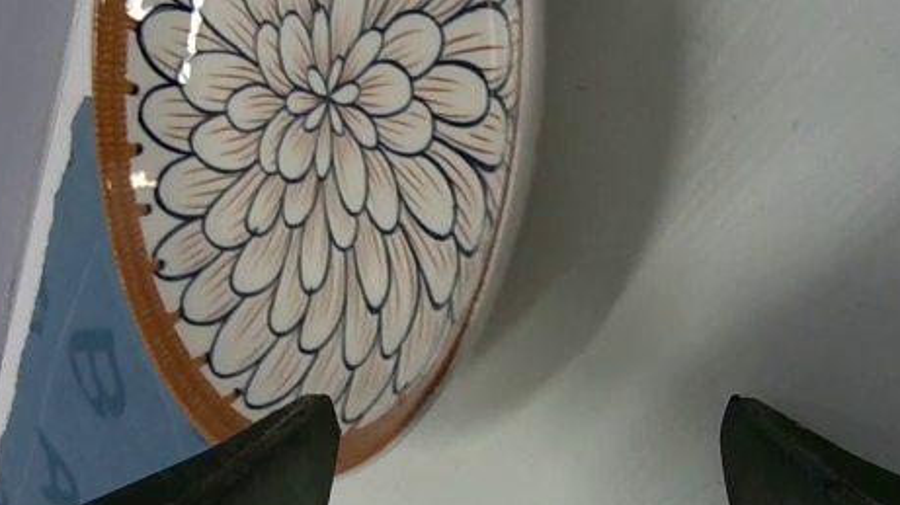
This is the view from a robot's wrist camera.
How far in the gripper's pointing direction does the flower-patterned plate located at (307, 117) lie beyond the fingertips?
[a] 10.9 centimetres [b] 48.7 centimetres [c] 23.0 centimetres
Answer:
[a]
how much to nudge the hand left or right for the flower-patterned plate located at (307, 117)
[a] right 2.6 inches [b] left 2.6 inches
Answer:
[b]
